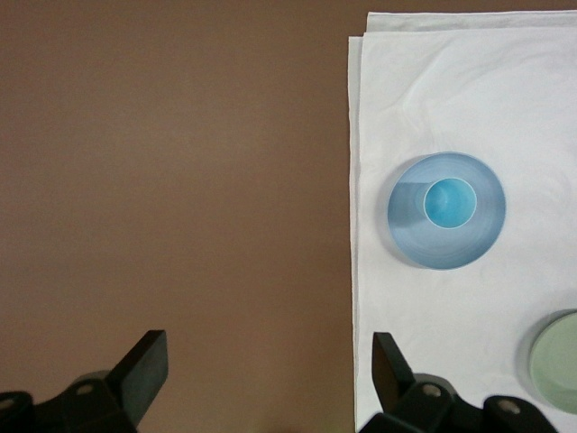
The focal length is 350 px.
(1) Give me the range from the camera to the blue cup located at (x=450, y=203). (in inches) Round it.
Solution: 23
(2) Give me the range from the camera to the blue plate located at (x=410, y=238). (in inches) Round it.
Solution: 23
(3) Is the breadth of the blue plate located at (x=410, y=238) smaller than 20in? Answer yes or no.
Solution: Yes.
